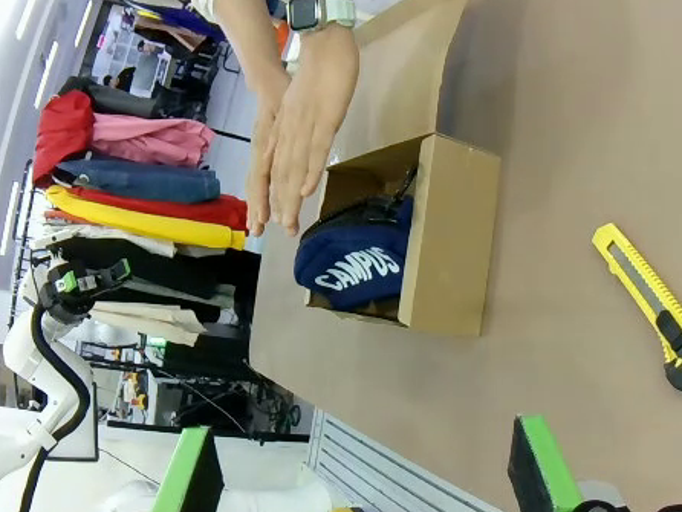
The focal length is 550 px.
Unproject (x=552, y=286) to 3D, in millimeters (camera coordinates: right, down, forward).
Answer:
(179, 25, 445)

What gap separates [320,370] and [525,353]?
1.354 feet

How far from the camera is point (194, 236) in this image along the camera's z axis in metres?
1.970

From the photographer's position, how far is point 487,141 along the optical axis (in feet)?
1.828

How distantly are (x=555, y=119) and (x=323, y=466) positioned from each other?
814 mm

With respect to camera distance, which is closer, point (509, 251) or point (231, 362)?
point (509, 251)

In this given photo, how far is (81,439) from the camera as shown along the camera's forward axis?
1073 mm

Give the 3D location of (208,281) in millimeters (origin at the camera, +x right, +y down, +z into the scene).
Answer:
(-498, 96, 2041)

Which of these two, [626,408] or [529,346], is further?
[529,346]

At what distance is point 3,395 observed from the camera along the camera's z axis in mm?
5977

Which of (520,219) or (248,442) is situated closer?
(520,219)

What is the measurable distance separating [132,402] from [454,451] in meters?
3.074

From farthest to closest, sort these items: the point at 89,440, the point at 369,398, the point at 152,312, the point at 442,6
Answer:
the point at 152,312, the point at 89,440, the point at 369,398, the point at 442,6

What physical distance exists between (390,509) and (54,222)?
170.2cm

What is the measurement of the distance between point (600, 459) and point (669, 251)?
16.4 centimetres

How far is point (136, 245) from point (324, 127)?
5.273 feet

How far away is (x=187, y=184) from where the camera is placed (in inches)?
79.29

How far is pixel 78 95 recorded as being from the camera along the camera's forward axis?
1.890 meters

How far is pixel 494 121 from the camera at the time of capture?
55.0 centimetres

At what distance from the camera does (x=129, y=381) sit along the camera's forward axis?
10.788 feet

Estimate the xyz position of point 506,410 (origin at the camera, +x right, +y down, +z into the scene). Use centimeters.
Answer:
(14.8, 13.8, 46.6)

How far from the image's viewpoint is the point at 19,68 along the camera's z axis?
4.978 meters

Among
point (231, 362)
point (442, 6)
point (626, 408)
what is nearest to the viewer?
point (626, 408)
